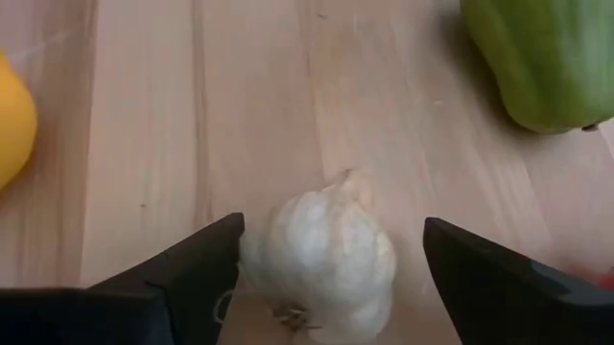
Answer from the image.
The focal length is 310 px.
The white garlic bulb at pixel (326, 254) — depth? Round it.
4 inches

